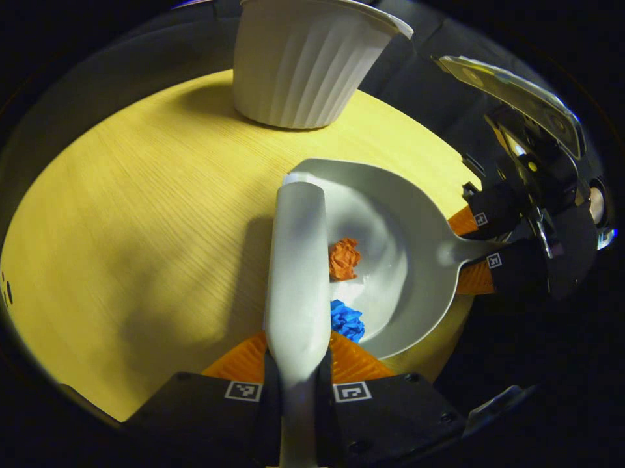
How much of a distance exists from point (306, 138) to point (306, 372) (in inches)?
12.83

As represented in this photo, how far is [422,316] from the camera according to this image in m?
0.183

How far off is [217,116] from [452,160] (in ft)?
1.803

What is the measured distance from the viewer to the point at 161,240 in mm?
175

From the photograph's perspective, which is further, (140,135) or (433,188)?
(433,188)

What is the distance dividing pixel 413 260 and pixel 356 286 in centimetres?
8.4

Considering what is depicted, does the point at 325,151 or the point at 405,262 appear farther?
the point at 325,151

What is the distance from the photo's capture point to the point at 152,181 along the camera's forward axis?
196 mm

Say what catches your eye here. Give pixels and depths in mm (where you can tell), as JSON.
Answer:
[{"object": "small grey broom", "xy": [296, 260], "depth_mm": 121}, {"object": "dustpan", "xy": [407, 240], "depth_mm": 240}, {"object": "bin", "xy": [306, 62]}]

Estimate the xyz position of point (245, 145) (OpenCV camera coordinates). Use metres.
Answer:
(-0.091, -0.140, 0.255)

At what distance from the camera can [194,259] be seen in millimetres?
180

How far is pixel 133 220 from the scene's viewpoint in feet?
0.561

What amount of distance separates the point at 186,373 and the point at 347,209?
0.720ft

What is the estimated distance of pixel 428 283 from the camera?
21.0 centimetres

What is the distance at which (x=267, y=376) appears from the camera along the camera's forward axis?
7.7 cm

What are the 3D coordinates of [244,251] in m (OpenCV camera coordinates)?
(-0.068, 0.020, 0.199)

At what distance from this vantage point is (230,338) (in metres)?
0.161

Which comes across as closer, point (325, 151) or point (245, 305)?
point (245, 305)
